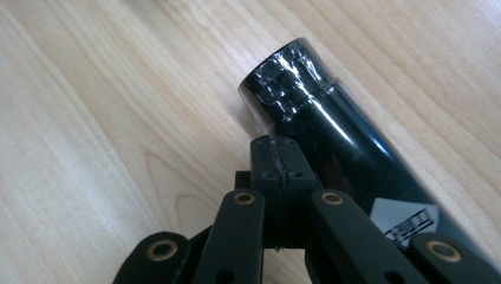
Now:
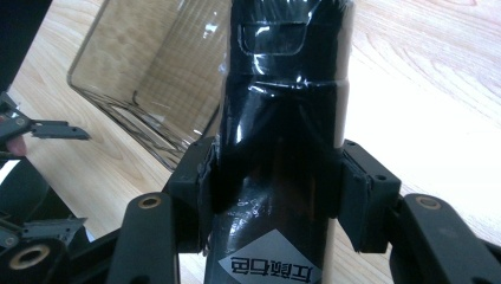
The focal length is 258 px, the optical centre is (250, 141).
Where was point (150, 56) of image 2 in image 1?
out of view
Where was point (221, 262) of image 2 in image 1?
moved
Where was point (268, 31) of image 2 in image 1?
moved
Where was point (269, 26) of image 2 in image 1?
moved
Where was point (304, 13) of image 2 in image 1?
moved
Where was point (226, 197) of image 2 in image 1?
moved
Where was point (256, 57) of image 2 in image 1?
moved
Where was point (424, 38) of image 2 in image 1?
out of view
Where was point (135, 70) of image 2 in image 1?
out of view
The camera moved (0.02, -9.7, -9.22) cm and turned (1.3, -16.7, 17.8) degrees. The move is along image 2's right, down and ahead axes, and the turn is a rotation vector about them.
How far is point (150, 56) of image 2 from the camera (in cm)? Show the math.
Same point in image 1: out of view, so can't triangulate
Estimated depth ≈ 29.0 cm
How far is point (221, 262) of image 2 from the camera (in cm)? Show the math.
Same point in image 1: it moved, so can't triangulate
Estimated depth ≈ 8.1 cm
